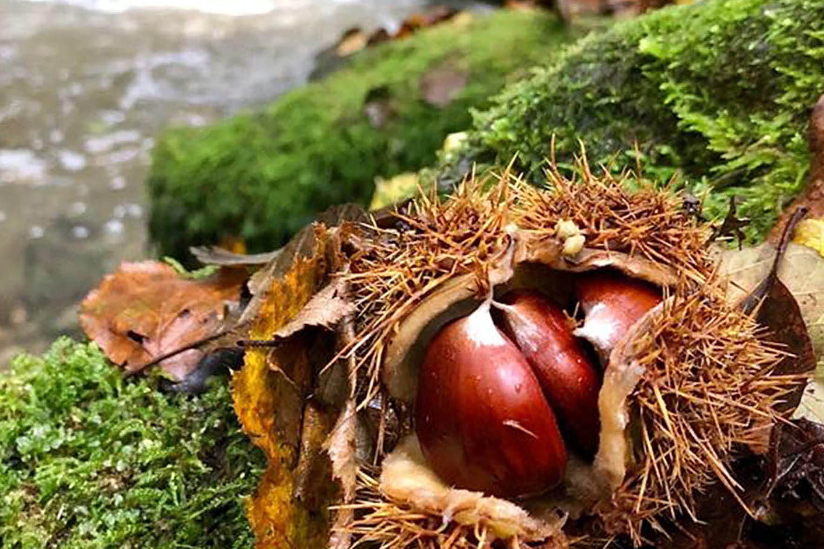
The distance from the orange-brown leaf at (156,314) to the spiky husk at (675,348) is 151 mm.
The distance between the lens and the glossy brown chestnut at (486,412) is 230 mm.
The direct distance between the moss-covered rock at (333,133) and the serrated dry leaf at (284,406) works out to 335 mm.
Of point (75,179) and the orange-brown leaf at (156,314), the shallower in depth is the orange-brown leaf at (156,314).
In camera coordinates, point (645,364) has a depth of 227 mm.
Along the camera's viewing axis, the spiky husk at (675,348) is 231 mm out.
